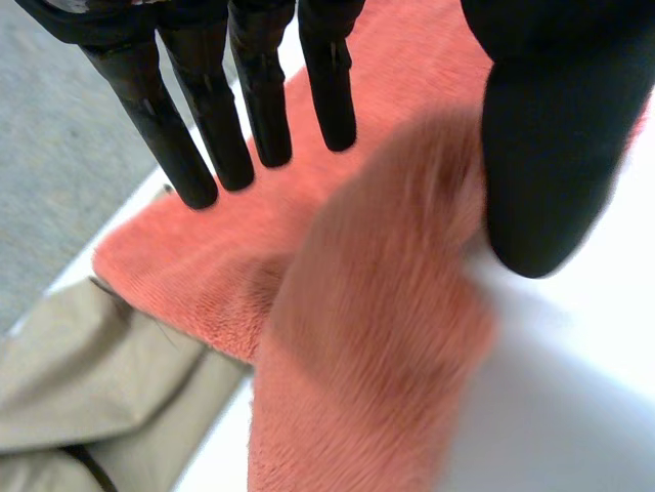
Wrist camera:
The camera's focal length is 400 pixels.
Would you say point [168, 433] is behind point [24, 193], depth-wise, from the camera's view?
nope
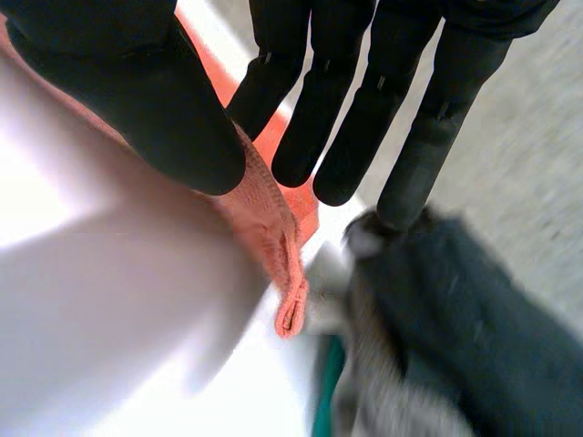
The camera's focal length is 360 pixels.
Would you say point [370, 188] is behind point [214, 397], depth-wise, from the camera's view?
yep
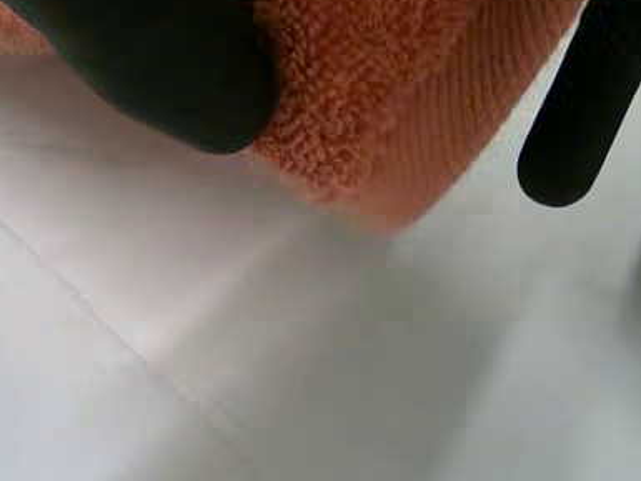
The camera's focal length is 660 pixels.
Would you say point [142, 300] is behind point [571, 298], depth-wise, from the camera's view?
nope
